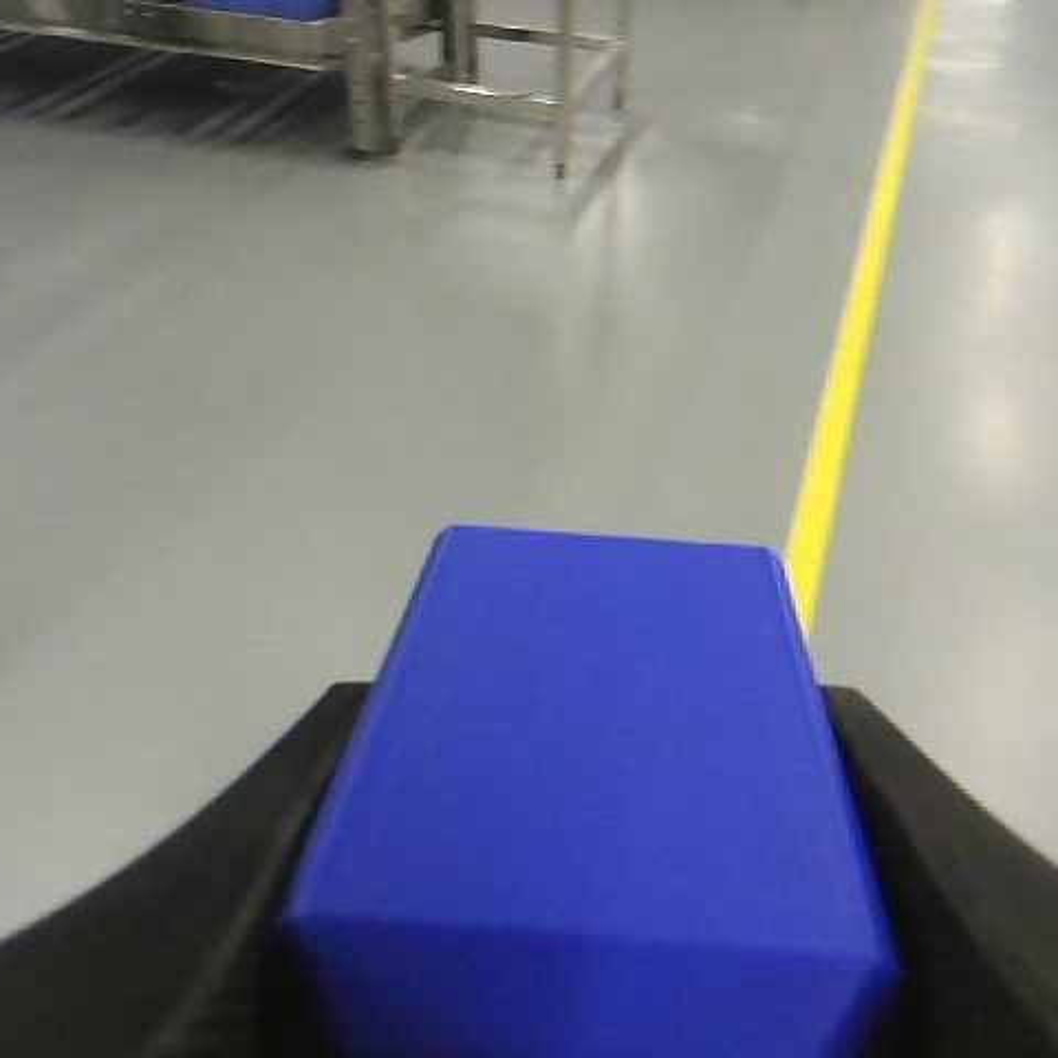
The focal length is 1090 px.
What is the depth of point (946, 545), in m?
1.717
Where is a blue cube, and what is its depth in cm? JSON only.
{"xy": [587, 847], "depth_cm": 9.1}
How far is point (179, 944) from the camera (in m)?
0.074
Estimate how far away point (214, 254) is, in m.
2.397
